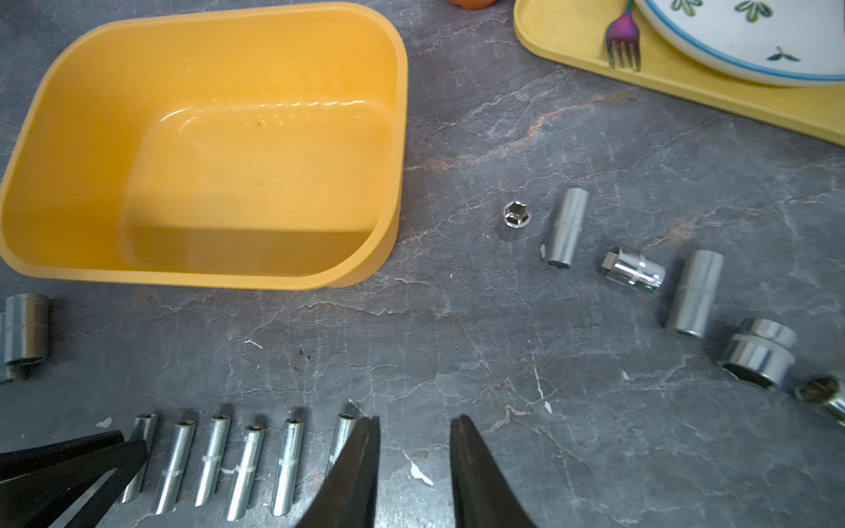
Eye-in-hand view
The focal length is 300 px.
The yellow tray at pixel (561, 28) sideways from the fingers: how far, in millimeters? Right by 112 millimeters
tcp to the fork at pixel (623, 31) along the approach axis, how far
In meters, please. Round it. Roughly 0.21 meters
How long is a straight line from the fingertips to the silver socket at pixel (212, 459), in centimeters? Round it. Roughly 17 centimeters
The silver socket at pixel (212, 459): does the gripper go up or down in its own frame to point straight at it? Down
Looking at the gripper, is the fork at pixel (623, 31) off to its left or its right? Right
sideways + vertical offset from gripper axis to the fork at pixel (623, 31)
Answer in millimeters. Right by 153 millimeters, up by 133 millimeters
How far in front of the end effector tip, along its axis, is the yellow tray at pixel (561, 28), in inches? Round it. Roughly 9 inches
